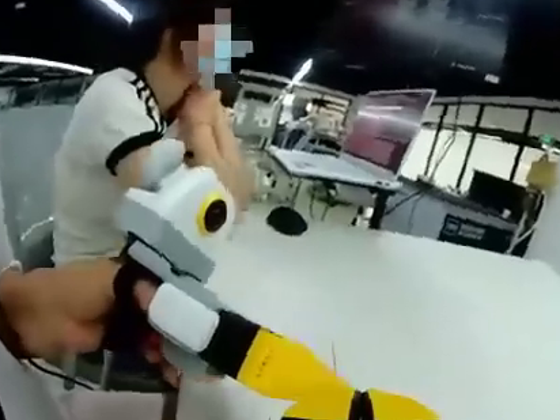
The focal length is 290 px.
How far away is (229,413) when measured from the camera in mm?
170

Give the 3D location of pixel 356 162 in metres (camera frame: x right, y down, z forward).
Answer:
(0.212, -0.139, 0.792)

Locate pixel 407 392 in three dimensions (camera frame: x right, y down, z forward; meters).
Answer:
(0.108, 0.163, 0.201)

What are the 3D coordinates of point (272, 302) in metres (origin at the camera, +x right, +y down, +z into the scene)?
(-0.011, 0.107, 0.325)

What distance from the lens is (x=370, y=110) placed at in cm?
81.5

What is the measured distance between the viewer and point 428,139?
475.6 cm

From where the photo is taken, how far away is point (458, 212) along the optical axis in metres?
1.999

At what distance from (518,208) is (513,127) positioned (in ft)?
6.095

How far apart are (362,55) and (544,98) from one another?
366.8 centimetres

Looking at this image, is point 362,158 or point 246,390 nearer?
point 246,390

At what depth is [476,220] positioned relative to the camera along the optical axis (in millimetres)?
2017

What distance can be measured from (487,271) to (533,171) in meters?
2.190

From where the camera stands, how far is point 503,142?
10.230ft

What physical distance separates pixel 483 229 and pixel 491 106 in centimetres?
270.7

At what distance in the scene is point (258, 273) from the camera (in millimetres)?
387

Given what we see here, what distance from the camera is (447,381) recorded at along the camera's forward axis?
0.212m

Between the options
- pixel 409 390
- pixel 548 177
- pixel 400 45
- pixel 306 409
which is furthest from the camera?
pixel 548 177

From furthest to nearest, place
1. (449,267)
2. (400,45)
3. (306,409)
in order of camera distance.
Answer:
(400,45) → (449,267) → (306,409)

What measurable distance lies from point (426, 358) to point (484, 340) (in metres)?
0.120

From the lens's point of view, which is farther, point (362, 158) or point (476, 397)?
point (362, 158)

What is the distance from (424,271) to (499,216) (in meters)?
2.282

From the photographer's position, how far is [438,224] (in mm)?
2045

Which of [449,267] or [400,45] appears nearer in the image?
[449,267]
